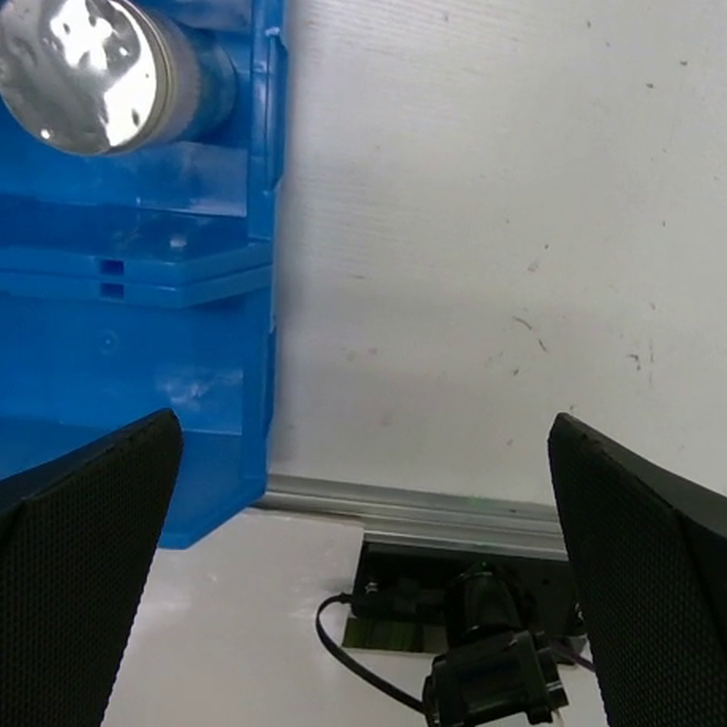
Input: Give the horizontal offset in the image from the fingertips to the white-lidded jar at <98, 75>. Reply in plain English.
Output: The lateral shift required before the jaws line up with the white-lidded jar at <98, 75> is 9.4 cm to the left.
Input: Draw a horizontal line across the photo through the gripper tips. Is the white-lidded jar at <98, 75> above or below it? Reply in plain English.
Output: In the photo, the white-lidded jar at <98, 75> is above the gripper tips.
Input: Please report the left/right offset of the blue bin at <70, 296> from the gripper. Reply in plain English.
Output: The left-right offset of the blue bin at <70, 296> with respect to the end effector is 14.1 cm to the left.
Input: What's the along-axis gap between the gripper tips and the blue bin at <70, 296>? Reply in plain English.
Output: The axial distance from the jaws to the blue bin at <70, 296> is 11.7 cm.
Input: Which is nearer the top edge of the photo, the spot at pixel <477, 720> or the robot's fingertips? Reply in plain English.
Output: The robot's fingertips are closer to the top edge than the spot at pixel <477, 720>.
